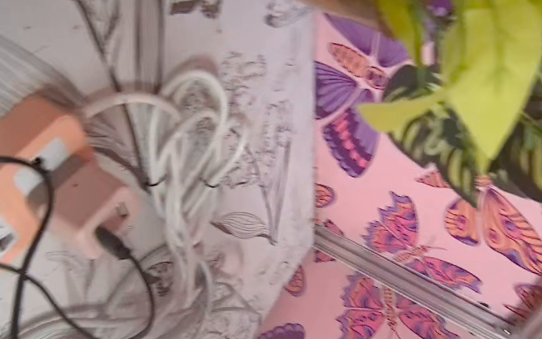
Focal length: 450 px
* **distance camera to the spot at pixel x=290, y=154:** 61.7 cm
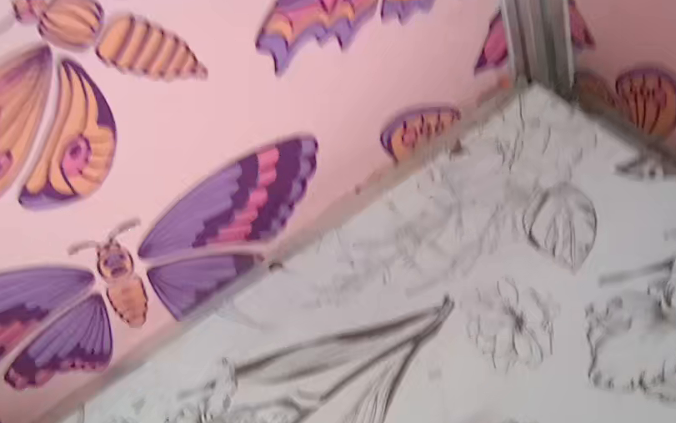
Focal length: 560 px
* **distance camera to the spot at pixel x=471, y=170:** 46.4 cm
